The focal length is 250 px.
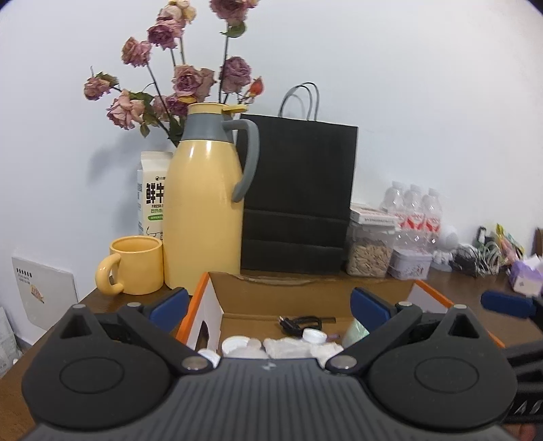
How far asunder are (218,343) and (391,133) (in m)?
0.642

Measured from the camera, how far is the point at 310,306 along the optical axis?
0.353 meters

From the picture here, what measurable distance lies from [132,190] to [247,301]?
0.488 meters

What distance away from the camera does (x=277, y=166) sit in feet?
1.695

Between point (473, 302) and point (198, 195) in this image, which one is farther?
point (473, 302)

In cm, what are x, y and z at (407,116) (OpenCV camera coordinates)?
(38.7, -31.0, 59.0)

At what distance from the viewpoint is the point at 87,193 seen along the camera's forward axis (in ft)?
2.020

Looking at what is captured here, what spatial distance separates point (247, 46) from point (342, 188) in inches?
17.55

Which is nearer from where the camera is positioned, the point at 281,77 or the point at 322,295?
the point at 322,295

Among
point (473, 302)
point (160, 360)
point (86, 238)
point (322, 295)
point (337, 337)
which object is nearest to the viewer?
point (160, 360)

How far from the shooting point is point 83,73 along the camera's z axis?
527 millimetres

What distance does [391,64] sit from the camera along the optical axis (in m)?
0.554

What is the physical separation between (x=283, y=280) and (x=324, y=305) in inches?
2.94

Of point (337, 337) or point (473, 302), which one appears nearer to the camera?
point (337, 337)

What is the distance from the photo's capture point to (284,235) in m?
0.537

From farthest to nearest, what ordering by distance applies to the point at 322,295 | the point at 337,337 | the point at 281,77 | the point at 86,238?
the point at 86,238, the point at 281,77, the point at 322,295, the point at 337,337

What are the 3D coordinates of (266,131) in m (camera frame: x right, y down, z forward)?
(-0.008, -0.199, 0.506)

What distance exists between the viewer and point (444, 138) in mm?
603

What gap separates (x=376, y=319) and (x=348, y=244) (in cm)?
46.7

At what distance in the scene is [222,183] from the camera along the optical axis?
1.239ft

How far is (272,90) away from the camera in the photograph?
573 millimetres

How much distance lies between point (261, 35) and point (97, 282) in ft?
2.217

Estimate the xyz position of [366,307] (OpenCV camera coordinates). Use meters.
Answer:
(0.050, 0.042, 0.121)
